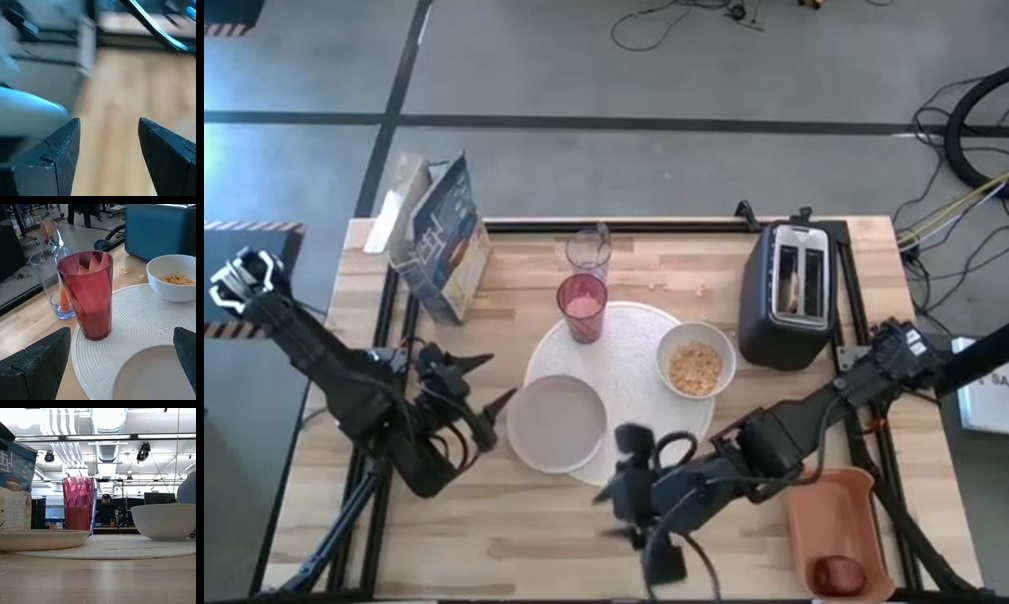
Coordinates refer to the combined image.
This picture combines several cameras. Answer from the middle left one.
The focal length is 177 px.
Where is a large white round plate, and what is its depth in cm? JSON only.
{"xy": [159, 321], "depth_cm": 37.5}
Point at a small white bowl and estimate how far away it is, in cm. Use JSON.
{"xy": [181, 276], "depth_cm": 46.1}
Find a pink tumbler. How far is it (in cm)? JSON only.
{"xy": [88, 294], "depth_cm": 27.0}
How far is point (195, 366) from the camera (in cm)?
8.4
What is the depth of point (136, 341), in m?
0.34
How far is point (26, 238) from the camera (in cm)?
347.6
